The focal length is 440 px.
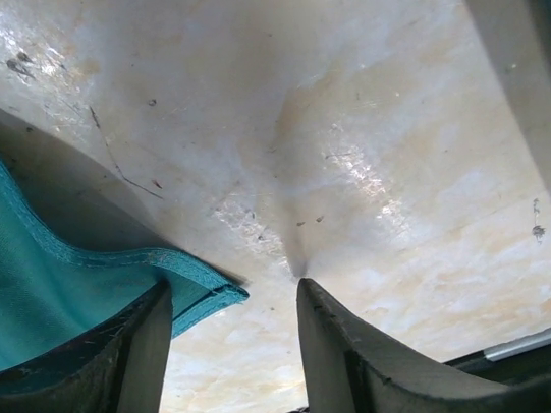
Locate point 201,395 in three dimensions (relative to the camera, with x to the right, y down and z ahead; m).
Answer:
(-0.038, 0.096, 0.219)

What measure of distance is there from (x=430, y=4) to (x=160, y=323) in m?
0.099

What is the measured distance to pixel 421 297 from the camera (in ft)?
0.566

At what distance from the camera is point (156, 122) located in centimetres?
9.8

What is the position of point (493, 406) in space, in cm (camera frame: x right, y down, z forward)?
(2.0, 1.8, 4.0)

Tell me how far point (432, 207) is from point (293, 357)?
0.102m

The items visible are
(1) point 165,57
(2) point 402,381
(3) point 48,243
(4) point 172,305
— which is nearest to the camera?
(2) point 402,381

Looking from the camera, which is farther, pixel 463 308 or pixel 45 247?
pixel 463 308

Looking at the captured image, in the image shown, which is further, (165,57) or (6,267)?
(6,267)

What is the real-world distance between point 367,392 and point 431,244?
9.0cm

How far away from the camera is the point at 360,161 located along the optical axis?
0.378 feet

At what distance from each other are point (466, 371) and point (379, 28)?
199mm

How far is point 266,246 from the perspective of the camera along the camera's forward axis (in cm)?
13.7

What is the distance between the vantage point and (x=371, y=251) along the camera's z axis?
0.145 m

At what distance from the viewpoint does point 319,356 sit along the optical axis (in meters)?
0.104

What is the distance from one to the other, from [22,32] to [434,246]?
12.9 cm

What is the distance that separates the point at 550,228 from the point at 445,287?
0.040m

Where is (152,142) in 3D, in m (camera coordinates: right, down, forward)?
(-0.029, -0.015, 0.102)

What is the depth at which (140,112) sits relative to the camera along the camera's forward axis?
9.6 centimetres

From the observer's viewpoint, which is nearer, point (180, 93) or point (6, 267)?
point (180, 93)

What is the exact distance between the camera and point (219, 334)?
174 millimetres

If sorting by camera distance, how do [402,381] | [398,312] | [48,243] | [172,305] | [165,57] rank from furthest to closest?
1. [398,312]
2. [172,305]
3. [48,243]
4. [165,57]
5. [402,381]

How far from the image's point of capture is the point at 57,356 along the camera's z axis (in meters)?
0.077
